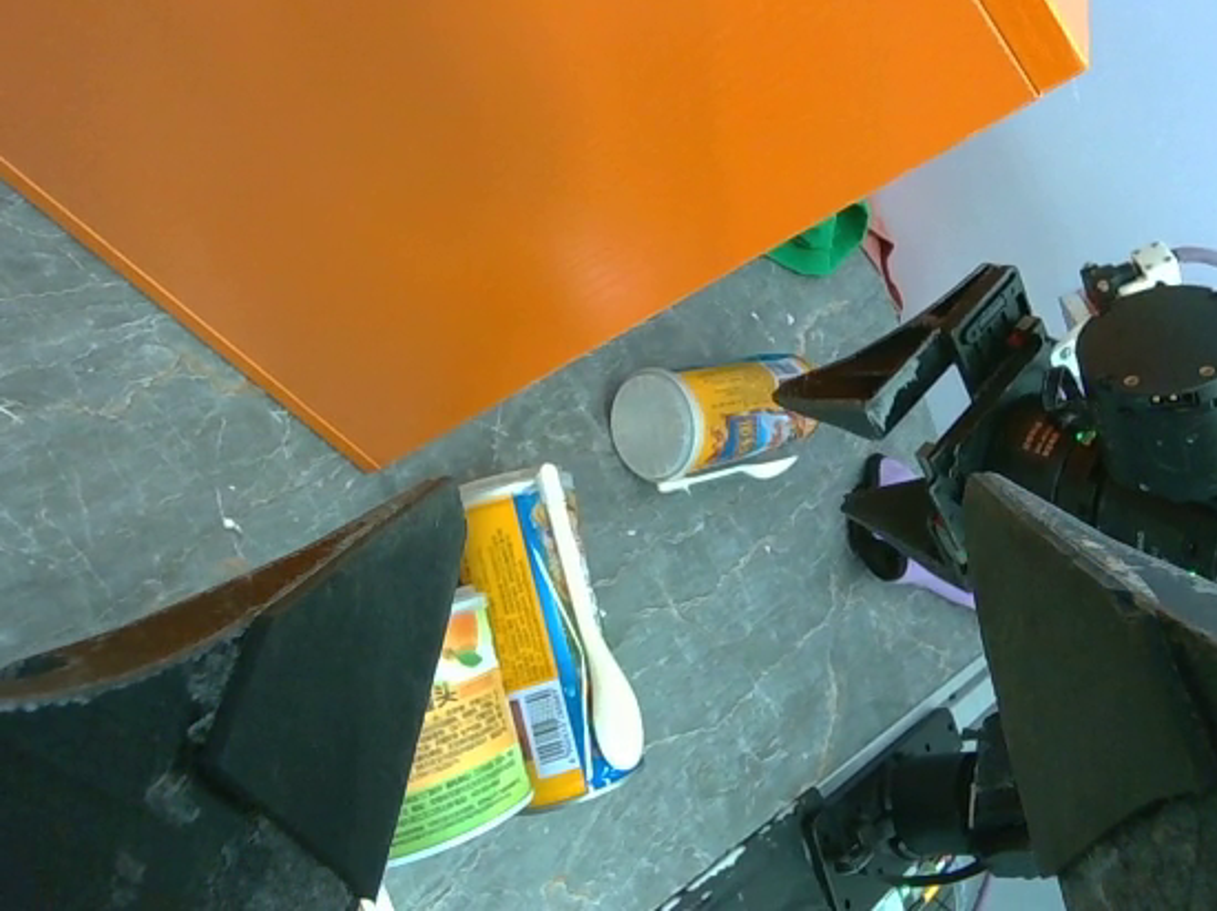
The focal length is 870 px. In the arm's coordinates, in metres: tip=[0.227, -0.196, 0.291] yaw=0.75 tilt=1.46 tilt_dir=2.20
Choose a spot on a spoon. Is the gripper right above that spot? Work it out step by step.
Spoon: at (616, 721)
Spot straight below the gripper: (170, 699)
Error right in the image ~ 0.151 m
Error up in the image ~ 0.000 m
Image right, in the arm's axes = (cos(yaw), sin(yaw)) = (cos(0.75), sin(0.75)) = (0.732, 0.682)
Image up, in the arm's axes = (-sin(yaw), cos(yaw)) = (-0.682, 0.732)
Move = error right * image right + error up * image up = 0.151 * (0.732, 0.682) + 0.000 * (-0.682, 0.732) = (0.111, 0.103) m
Goal = tip + move = (0.227, -0.196) + (0.111, 0.103) = (0.338, -0.093) m
Length of the move = sqrt(0.111**2 + 0.103**2) = 0.151 m
Lined up (within 0.02 m)? 0.151 >= 0.02, so no
